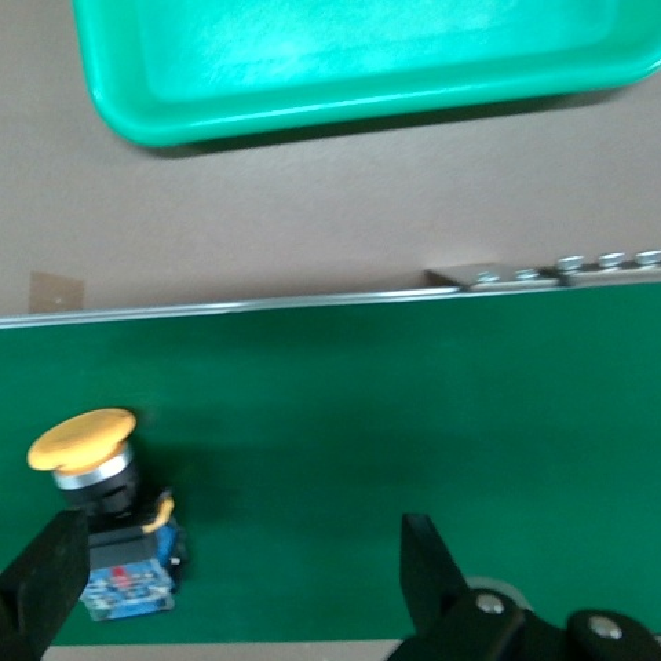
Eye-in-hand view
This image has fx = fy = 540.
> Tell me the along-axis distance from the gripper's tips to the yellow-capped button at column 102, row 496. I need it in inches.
1.1 inches
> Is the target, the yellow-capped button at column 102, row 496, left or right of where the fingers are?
left
